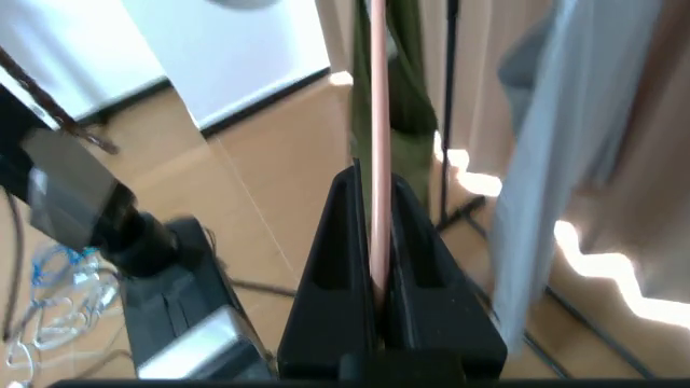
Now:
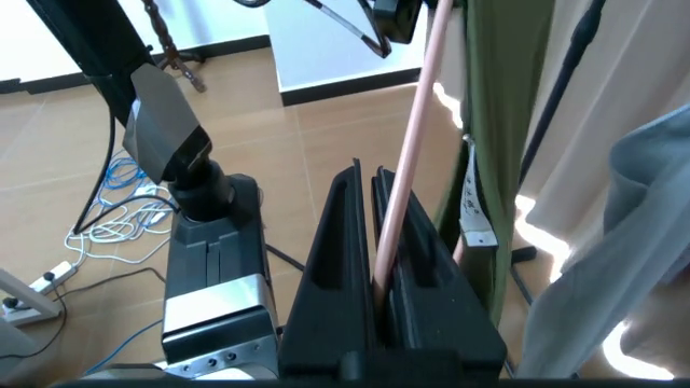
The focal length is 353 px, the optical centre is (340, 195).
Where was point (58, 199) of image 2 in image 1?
out of view
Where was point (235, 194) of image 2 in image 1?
[178, 238]
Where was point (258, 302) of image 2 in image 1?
[236, 333]
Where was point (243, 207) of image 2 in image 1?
[189, 246]
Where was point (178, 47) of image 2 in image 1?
[73, 116]
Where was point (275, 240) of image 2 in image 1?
[239, 274]
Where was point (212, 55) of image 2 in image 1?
[113, 113]
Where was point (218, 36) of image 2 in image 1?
[111, 90]
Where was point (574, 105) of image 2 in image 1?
[469, 54]
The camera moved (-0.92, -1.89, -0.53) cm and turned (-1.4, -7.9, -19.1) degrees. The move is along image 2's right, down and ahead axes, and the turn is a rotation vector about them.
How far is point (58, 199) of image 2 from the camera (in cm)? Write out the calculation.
Match in image 1: out of view, so can't triangulate
Estimated depth ~ 177.9 cm
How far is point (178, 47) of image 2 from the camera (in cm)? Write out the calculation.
Match in image 1: (73, 116)
Lens distortion: small
With the camera's turn undone = (73, 116) rotated by (1.4, 7.9, 19.1) degrees = (178, 44)
Disparity in y = 44 - 47 = -3 px, too small to triangulate
Estimated depth ~ 264.1 cm
